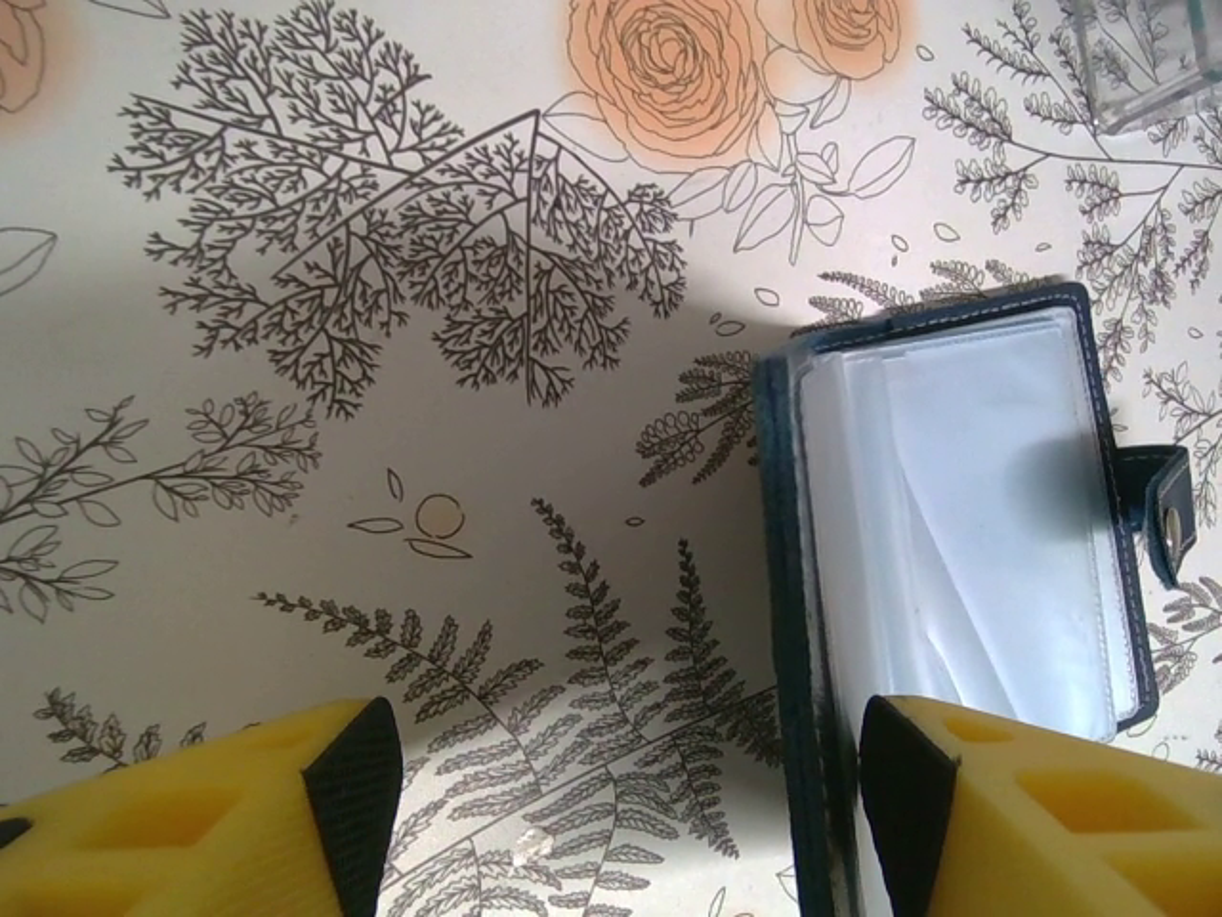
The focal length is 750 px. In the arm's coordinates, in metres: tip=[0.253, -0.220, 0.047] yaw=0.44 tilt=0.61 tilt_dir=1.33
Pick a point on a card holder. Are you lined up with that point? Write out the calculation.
Card holder: pixel (955, 518)
Going straight down, the gripper lands at: (549, 667)
Offset right in the image ≈ 0.080 m
Offset up in the image ≈ 0.022 m
Image right, in the arm's axes = (cos(yaw), sin(yaw)) = (cos(0.44), sin(0.44)) = (0.905, 0.426)
Image up, in the arm's axes = (-sin(yaw), cos(yaw)) = (-0.426, 0.905)
Move = offset right · image right + offset up · image up = 0.080 · (0.905, 0.426) + 0.022 · (-0.426, 0.905) = (0.063, 0.054) m
Target = tip + move = (0.253, -0.220) + (0.063, 0.054) = (0.316, -0.166) m
Distance to move = √(0.063² + 0.054²) = 0.083 m
Lined up (within 0.02 m)? 0.083 ≥ 0.02, so no
